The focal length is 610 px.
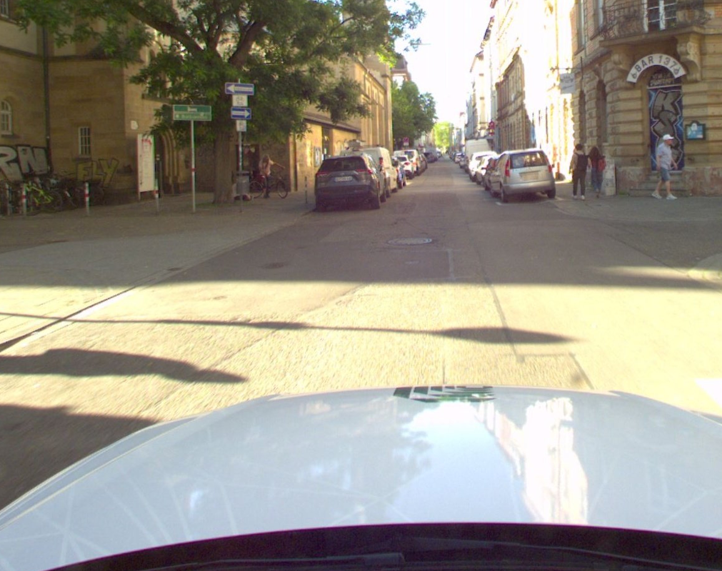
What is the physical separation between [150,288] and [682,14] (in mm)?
15379

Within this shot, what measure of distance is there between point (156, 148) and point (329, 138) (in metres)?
13.1

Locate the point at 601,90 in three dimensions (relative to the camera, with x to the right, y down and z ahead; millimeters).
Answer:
(8485, -6619, 19726)

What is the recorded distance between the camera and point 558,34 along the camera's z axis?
86.8 feet

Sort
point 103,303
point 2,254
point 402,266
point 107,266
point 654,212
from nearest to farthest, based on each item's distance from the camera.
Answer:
point 103,303 < point 402,266 < point 107,266 < point 2,254 < point 654,212

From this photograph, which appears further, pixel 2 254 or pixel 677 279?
pixel 2 254

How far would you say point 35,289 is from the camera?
799 centimetres

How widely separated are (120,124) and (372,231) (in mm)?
13365

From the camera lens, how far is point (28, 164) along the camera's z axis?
70.1 ft

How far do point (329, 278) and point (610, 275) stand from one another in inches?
134

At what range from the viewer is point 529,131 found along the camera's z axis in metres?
39.1

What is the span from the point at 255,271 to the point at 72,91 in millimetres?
17006

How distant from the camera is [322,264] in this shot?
345 inches

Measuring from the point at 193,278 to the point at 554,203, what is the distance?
452 inches

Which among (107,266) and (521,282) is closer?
(521,282)

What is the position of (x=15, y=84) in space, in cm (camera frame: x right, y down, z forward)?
(-1116, -651, 2038)

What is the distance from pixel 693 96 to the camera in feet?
50.3

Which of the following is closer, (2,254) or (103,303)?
(103,303)

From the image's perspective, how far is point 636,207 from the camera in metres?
14.3

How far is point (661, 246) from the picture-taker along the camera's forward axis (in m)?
8.93

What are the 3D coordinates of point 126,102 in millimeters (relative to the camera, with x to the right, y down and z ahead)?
(-8156, -6334, 21606)

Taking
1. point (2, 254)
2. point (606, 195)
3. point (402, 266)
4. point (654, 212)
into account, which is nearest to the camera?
point (402, 266)

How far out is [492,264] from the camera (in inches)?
319
